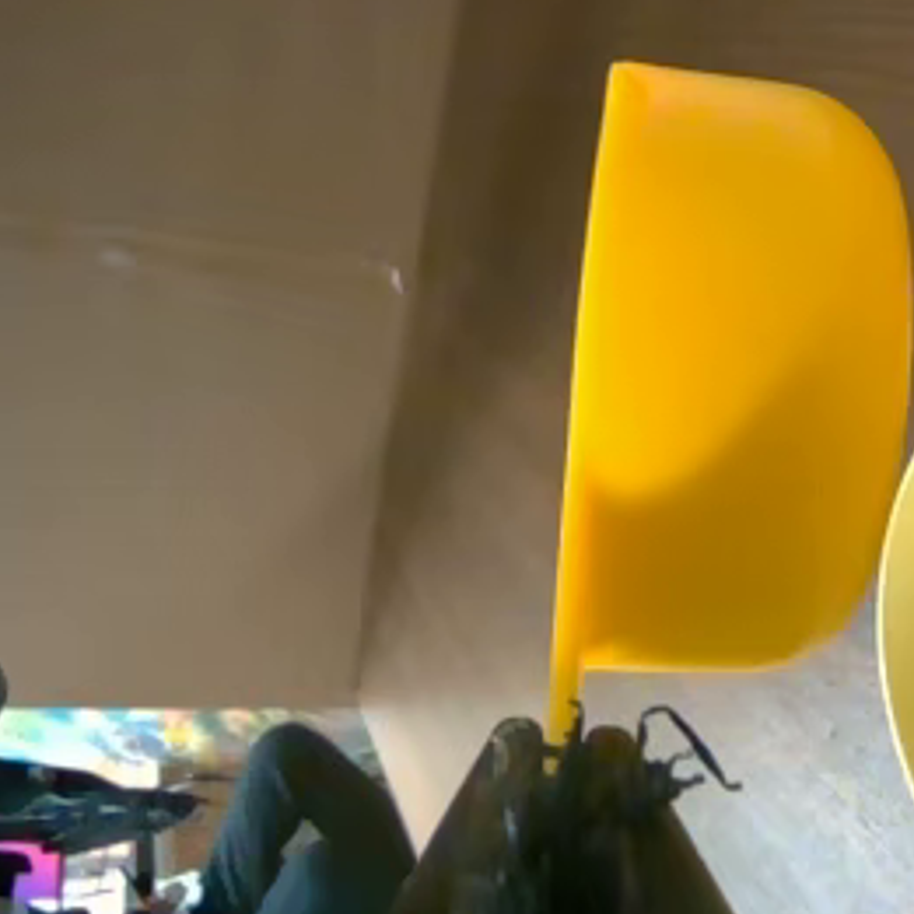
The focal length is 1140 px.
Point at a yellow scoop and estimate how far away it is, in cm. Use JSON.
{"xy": [744, 309], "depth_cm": 9.6}
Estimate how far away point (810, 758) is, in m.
0.410
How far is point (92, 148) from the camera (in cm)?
83.6
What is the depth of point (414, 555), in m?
0.878
